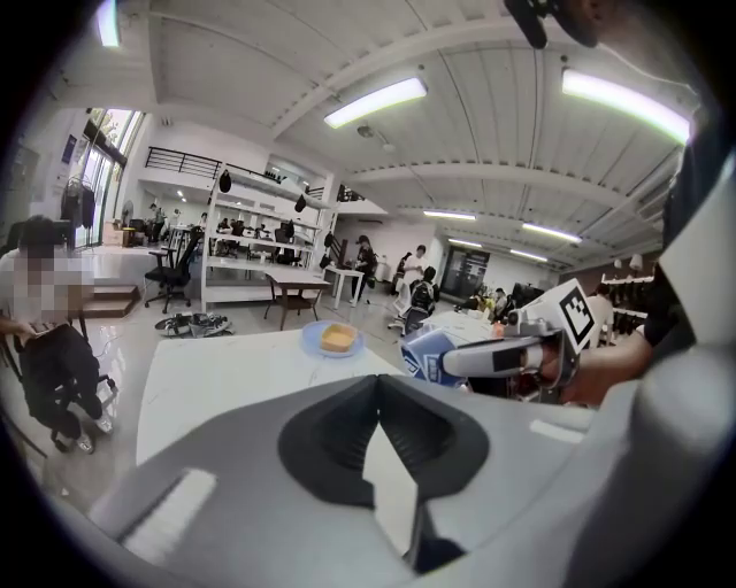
the spot at pixel (472, 263) distance to camera - 5.23 metres.
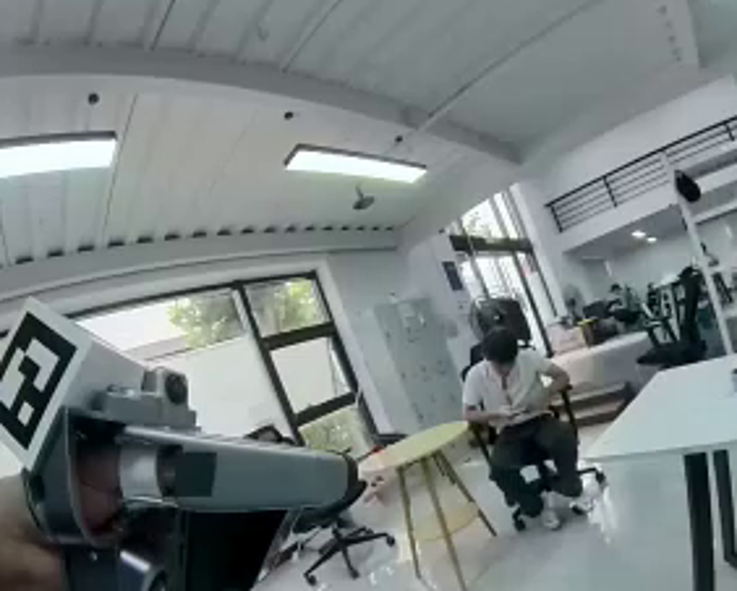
the spot at pixel (469, 257) distance to camera - 6.07 metres.
